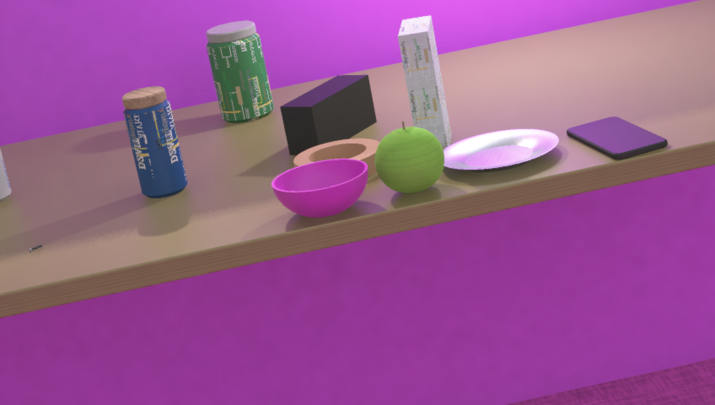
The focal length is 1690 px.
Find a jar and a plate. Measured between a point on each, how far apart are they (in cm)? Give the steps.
Jar: pixel (154, 142), depth ≈ 217.7 cm
Plate: pixel (499, 149), depth ≈ 212.2 cm
Difference in the image plane ≈ 44.1 cm
Depth difference = 217.7 - 212.2 = 5.5 cm
Total distance = √(difference in the image plane² + depth difference²) = √(44.1² + 5.5²) = 44.4 cm
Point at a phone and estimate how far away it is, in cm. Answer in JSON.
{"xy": [616, 137], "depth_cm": 206.6}
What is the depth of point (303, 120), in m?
2.253
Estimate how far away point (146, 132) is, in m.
2.173
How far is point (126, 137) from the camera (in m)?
2.540
